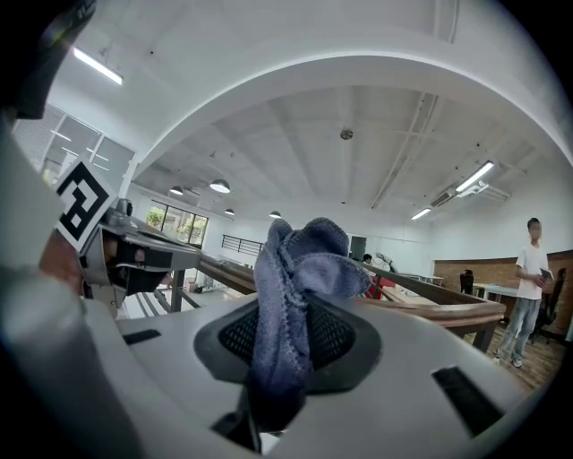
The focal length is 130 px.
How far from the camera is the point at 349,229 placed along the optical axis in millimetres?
5969

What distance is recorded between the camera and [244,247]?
7873 millimetres

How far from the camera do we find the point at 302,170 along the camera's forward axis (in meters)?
4.47

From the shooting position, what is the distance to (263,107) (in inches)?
90.05

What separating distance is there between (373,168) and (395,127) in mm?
1549

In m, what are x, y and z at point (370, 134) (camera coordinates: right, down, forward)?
(1.778, -1.989, 2.346)

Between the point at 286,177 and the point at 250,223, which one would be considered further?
the point at 250,223

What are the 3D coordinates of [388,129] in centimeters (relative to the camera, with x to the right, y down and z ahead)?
(202.4, -196.8, 202.3)

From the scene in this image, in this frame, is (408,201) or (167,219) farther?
(167,219)

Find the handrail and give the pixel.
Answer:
[430,308]

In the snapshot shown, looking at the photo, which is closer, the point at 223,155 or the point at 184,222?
the point at 223,155

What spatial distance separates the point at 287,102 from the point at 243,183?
4263 millimetres

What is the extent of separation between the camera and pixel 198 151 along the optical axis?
3.74m

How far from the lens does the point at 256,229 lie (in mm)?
7865

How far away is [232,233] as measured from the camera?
8410mm

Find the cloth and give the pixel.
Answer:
(292, 305)

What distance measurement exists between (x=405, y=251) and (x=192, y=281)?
11.25 metres

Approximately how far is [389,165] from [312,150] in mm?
2166

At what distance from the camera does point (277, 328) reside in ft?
0.36
